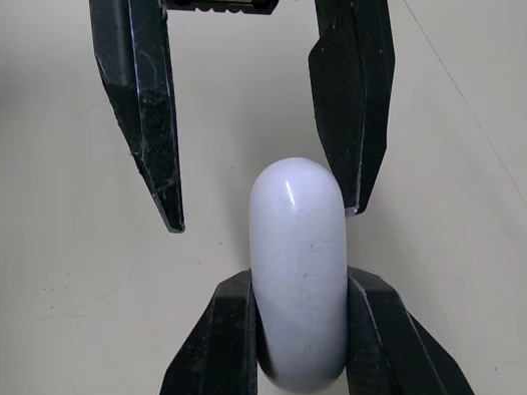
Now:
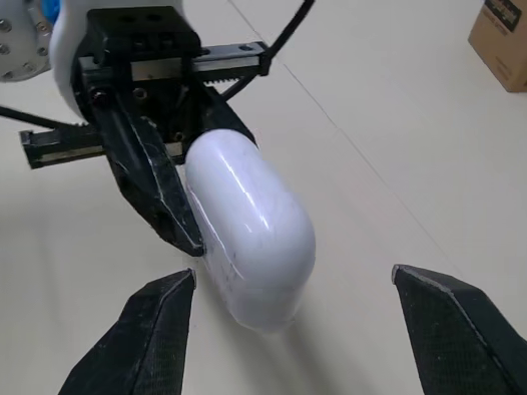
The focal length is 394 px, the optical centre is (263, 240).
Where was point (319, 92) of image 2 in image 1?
out of view
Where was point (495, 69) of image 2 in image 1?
out of view
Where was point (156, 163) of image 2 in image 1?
moved
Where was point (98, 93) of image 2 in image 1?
moved
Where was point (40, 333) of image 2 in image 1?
[50, 221]
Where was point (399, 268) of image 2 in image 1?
on the gripper
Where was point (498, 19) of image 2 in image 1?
out of view
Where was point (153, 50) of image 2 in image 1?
out of view
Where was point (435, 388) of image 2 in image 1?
on the gripper
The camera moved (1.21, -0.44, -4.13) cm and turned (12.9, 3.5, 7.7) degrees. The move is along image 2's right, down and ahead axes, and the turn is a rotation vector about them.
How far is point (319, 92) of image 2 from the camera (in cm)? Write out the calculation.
In image 1: out of view, so can't triangulate
Estimated depth ~ 44.7 cm
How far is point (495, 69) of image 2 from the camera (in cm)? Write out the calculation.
In image 1: out of view, so can't triangulate
Estimated depth ~ 48.4 cm
